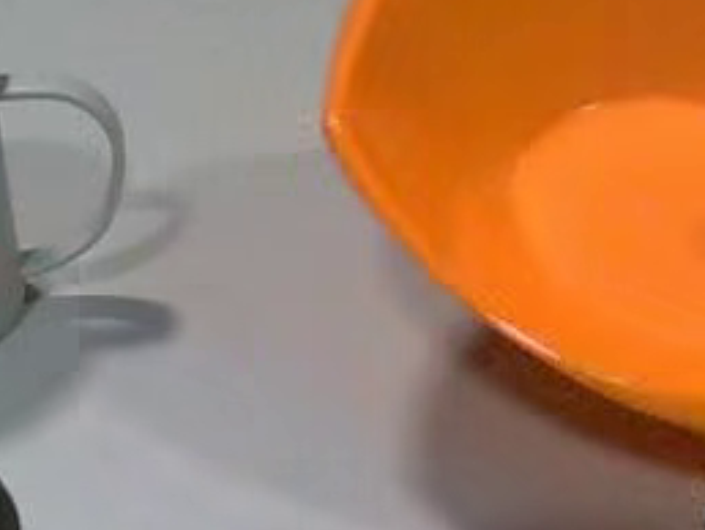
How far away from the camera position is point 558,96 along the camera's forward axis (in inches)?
13.30

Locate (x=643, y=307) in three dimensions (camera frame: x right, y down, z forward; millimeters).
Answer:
(76, 12, 301)

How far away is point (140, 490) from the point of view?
0.262 meters

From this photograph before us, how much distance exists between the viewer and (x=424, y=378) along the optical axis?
29.9 cm

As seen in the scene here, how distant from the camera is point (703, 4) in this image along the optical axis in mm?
346

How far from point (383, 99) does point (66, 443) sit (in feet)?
0.379

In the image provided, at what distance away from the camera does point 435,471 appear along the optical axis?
0.883 feet

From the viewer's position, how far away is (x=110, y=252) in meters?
0.349

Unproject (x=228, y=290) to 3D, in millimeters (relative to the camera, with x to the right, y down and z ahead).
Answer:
(-37, 8, 332)

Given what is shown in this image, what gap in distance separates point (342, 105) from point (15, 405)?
11.7 cm

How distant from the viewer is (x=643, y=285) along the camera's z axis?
0.306m

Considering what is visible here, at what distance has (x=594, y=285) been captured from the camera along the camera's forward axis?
1.001ft

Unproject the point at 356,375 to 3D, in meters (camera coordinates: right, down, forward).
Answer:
(0.001, 0.030, 0.300)

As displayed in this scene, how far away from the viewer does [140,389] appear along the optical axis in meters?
0.294

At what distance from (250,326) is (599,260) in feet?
0.321

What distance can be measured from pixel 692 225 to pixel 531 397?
0.233ft
